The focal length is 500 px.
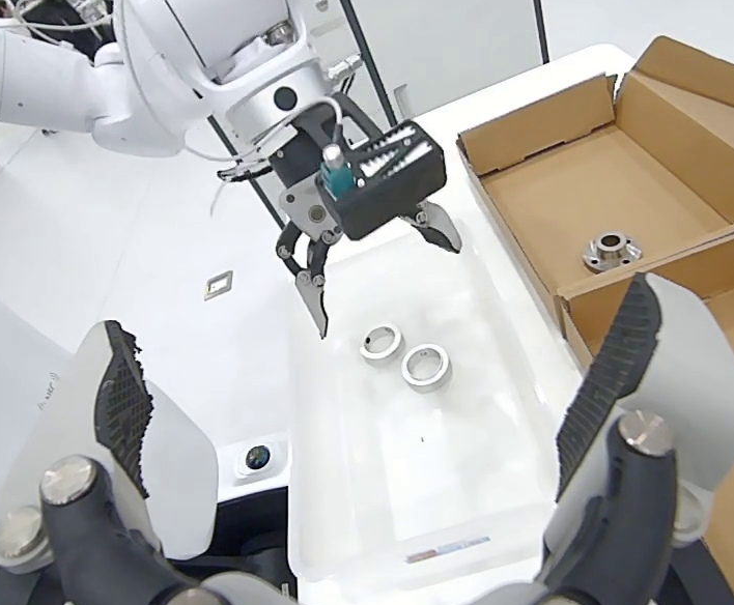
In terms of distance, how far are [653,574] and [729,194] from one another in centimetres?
54.0

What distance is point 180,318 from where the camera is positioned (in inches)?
80.78

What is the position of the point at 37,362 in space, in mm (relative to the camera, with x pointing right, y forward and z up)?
(-285, 434, -51)

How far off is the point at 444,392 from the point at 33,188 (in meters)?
4.580

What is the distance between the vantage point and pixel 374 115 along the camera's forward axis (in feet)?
3.752

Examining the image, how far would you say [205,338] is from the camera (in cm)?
190.1

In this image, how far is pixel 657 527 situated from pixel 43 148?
573.3 cm

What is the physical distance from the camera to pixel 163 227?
265.7 centimetres

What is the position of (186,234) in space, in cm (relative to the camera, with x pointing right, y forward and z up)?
(-91.4, 249.1, 33.5)

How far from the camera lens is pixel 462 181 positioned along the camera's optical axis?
68.4cm

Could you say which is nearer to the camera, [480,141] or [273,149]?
[273,149]

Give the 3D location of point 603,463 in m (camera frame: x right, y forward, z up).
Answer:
(0.035, 0.073, -0.024)

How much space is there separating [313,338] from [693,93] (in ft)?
1.931

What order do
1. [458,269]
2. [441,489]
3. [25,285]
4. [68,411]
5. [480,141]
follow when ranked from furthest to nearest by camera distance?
[25,285] → [480,141] → [458,269] → [441,489] → [68,411]

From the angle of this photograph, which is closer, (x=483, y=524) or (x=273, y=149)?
(x=273, y=149)

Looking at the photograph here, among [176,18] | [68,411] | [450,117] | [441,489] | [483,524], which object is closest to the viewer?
[68,411]

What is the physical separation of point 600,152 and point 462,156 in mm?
178

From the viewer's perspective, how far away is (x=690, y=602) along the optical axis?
0.231ft

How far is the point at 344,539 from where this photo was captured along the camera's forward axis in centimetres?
42.8

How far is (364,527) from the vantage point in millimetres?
427

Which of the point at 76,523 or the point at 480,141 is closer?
the point at 76,523

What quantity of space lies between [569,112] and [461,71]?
52.3cm

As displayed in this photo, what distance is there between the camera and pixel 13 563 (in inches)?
2.86
